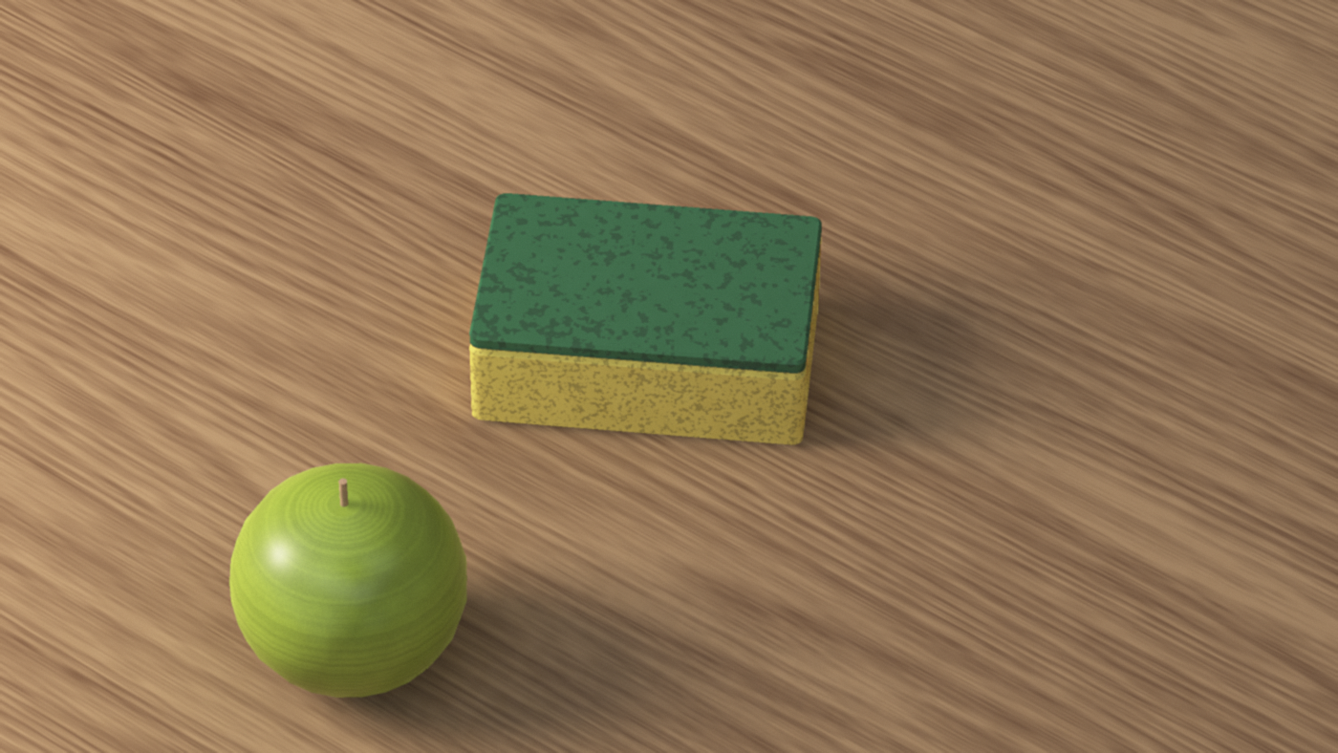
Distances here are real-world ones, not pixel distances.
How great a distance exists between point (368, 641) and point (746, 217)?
232 mm

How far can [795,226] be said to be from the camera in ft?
5.027

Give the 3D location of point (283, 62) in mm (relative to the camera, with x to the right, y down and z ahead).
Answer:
(-142, -116, 1653)

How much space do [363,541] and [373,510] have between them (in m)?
0.012

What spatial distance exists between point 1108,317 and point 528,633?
0.812 ft

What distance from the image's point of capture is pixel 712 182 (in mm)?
1608

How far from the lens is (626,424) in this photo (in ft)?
4.966

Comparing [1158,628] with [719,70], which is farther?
[719,70]

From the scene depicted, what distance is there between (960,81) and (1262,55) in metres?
0.113

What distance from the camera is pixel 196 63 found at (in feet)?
5.422

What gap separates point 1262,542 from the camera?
148.4 centimetres

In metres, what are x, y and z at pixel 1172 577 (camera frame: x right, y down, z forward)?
(0.165, 0.066, 1.473)

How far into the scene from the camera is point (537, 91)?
5.390 feet

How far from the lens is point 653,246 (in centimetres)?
152.5

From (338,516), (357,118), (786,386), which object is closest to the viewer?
(338,516)

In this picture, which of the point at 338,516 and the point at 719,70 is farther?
the point at 719,70

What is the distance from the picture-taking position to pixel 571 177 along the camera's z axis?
1610 mm
